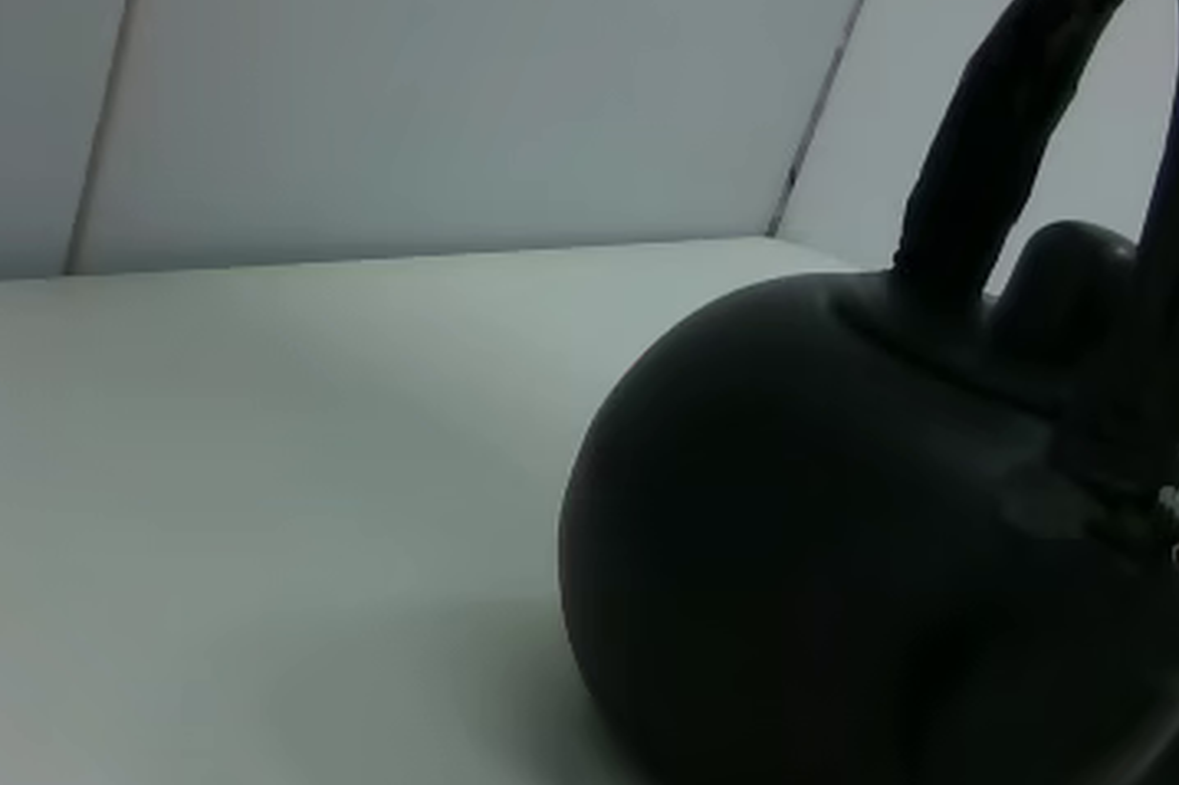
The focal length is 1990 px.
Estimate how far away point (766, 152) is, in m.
0.795
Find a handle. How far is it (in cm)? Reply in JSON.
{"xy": [1131, 415], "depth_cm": 27.9}
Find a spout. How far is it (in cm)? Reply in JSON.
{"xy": [1059, 717], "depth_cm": 26.9}
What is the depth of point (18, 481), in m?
0.390
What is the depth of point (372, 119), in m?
0.587
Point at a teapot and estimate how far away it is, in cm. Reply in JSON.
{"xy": [963, 605], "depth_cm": 27.9}
